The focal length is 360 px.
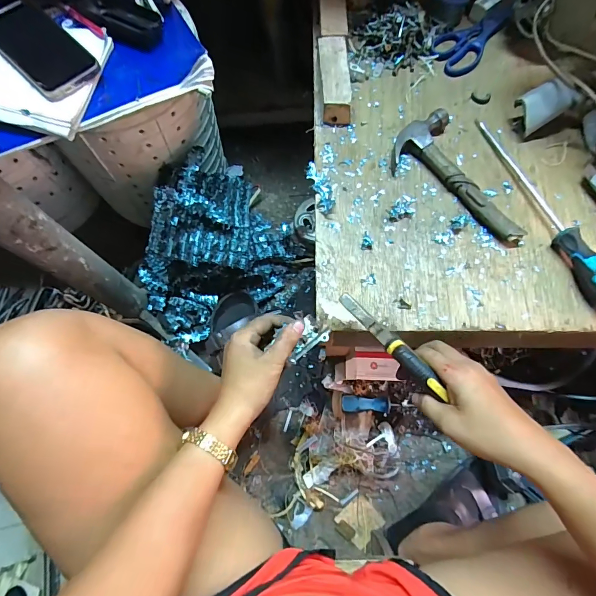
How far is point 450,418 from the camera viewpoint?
31.9 cm

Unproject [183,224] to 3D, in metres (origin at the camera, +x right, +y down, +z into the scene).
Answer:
(-0.200, -0.128, 0.626)

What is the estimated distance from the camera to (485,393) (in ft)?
1.040

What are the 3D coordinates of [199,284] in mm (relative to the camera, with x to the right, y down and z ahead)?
(-190, -26, 694)

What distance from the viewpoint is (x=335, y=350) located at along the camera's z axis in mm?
686

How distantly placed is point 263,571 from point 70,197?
740 mm

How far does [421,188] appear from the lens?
475 mm

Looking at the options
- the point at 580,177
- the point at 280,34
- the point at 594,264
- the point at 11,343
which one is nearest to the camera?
the point at 11,343

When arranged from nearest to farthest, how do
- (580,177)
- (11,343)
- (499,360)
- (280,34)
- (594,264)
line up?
1. (11,343)
2. (594,264)
3. (580,177)
4. (499,360)
5. (280,34)

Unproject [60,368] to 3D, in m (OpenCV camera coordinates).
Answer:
(-0.181, 0.054, 0.272)

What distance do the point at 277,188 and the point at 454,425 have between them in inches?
27.29

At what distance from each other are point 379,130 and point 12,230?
1.533ft

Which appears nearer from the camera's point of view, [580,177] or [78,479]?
[78,479]

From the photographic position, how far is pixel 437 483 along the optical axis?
660 millimetres

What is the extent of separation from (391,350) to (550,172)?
13.79 inches

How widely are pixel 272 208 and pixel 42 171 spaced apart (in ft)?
1.470

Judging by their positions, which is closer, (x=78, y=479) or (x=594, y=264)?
(x=78, y=479)

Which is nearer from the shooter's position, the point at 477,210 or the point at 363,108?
the point at 477,210

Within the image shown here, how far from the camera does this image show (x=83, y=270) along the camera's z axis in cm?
50.7

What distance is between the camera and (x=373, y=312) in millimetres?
424

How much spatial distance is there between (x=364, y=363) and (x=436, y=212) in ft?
1.080

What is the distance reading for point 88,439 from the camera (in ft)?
0.890

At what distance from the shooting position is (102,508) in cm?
27.3
